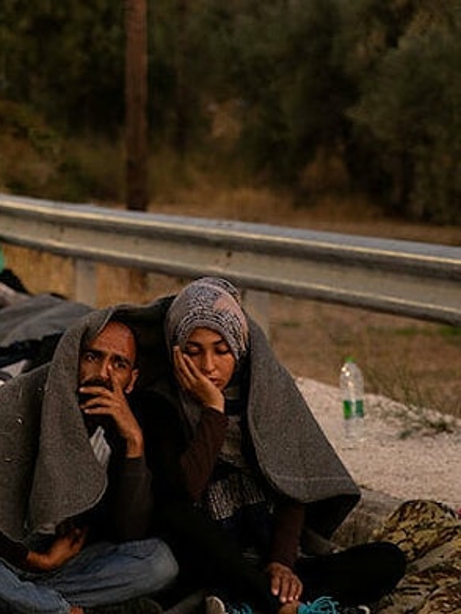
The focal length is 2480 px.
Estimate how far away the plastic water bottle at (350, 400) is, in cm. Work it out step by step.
Edges: (349, 357), (357, 442)
Real span ~ 39.6 cm
Span in pixels = sqrt((357 - 349)**2 + (442 - 357)**2) = 85 px
Depth = focal length * real span / span in pixels = 2480 * 39.6 / 85 = 1155.4 cm
